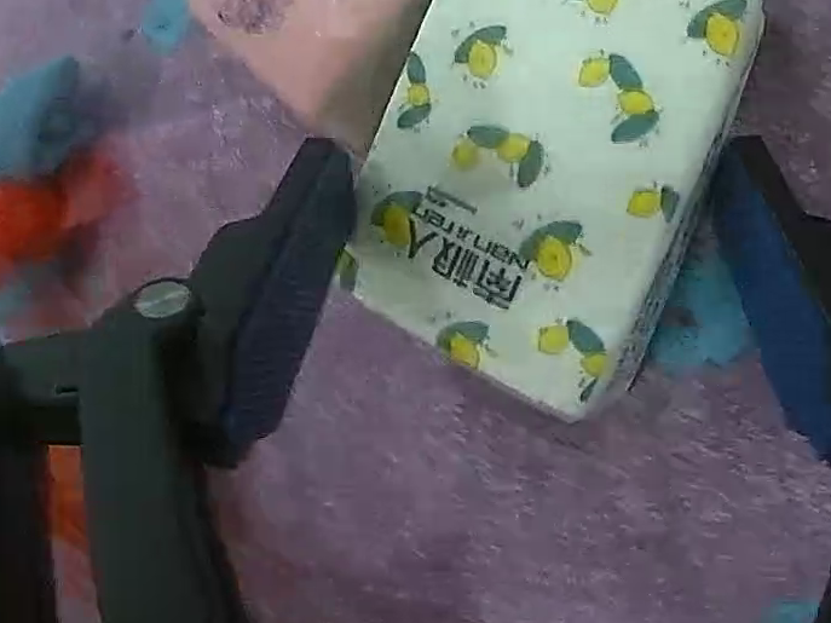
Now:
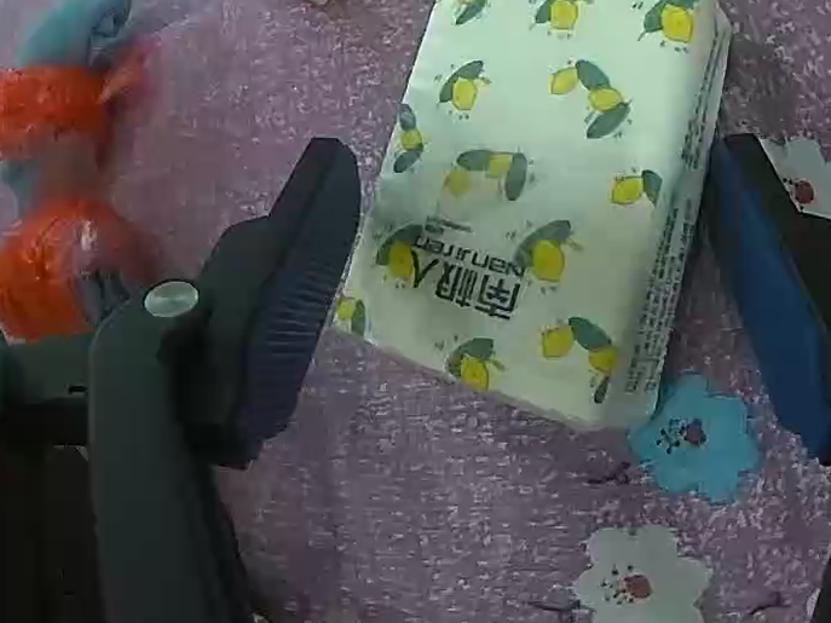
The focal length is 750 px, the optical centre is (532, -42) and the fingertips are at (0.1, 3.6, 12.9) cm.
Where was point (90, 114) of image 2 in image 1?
[51, 241]
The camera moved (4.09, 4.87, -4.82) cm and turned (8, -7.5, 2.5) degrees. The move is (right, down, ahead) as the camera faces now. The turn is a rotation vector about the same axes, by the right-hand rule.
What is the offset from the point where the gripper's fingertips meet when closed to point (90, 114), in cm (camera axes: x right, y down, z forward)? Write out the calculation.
Same point in image 1: (51, 241)
Lens distortion: too large to triangulate
Depth ≈ 20.2 cm
Right of the camera ≈ -13.9 cm
Down from the camera ≈ 4.9 cm
Offset = (right, down, depth) − fingertips = (-13.9, 4.9, 20.2) − (0.1, 3.6, 12.9) = (-14.0, 1.3, 7.3) cm
Would the fingertips close on that exact spot? no
